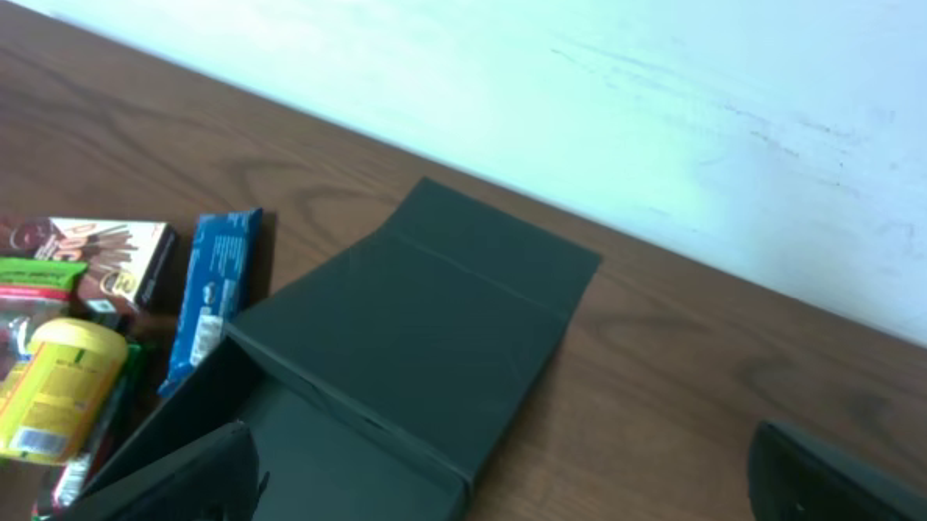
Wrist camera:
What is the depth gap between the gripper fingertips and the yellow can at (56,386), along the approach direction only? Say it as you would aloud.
Eight inches

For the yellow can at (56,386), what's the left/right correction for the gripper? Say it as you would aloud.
Left: twelve inches

